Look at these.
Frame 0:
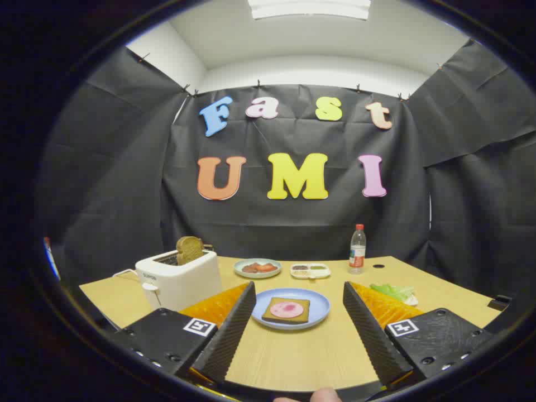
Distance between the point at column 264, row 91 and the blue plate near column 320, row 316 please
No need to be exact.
153 centimetres
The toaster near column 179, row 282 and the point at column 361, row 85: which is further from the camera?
The point at column 361, row 85
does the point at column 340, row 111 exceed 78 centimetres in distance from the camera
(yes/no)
Yes
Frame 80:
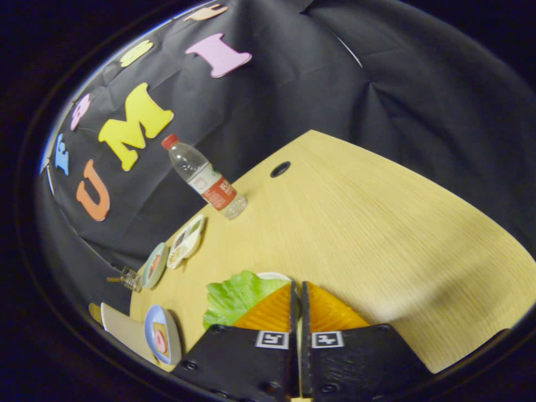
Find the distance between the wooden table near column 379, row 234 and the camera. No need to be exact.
14 centimetres
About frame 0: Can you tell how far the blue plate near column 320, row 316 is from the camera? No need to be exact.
32 centimetres
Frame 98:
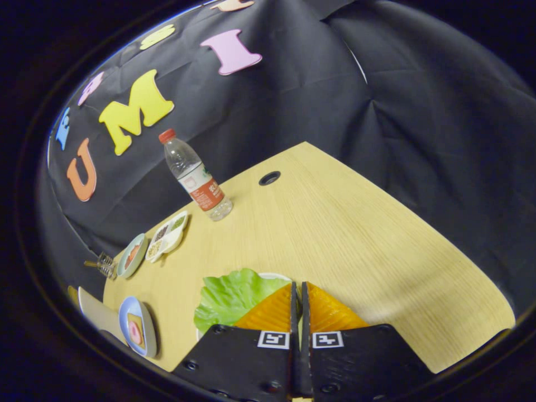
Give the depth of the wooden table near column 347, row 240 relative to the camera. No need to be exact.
18 centimetres
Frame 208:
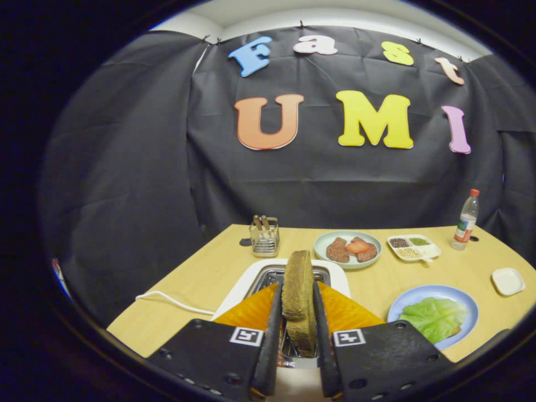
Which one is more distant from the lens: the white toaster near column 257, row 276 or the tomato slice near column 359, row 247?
The tomato slice
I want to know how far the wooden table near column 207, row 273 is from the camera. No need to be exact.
42 centimetres
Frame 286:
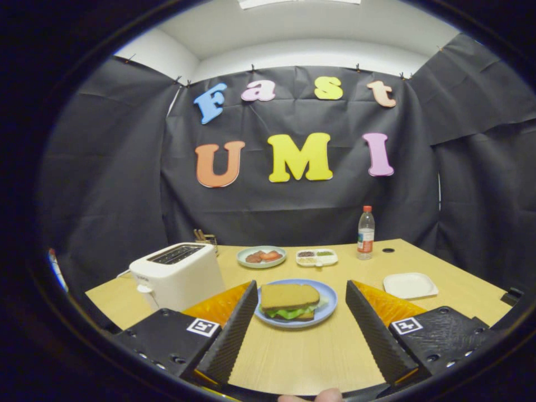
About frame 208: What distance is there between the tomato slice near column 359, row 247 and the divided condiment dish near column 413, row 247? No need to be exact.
19 centimetres
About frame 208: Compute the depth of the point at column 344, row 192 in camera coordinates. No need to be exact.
72 centimetres
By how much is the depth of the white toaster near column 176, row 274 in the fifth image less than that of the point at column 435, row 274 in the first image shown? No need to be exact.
44 centimetres
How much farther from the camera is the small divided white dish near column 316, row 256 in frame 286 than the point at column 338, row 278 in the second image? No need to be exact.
51 centimetres
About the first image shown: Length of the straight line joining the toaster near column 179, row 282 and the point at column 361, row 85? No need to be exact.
170 centimetres
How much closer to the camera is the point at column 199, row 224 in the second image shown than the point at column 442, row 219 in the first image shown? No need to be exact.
24 centimetres
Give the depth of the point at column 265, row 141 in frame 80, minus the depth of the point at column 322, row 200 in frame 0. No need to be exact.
-35 centimetres
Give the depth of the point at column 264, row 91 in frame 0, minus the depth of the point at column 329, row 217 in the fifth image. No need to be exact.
20 centimetres
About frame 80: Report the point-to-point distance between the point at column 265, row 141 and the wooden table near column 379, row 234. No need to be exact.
62 centimetres
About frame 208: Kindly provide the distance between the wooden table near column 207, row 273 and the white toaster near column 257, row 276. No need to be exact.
29 centimetres
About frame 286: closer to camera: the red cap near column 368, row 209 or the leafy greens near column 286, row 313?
The leafy greens
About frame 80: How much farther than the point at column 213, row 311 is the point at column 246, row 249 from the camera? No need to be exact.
10 centimetres
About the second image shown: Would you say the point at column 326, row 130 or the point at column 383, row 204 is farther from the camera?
The point at column 326, row 130
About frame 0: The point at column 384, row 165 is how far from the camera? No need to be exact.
95 centimetres
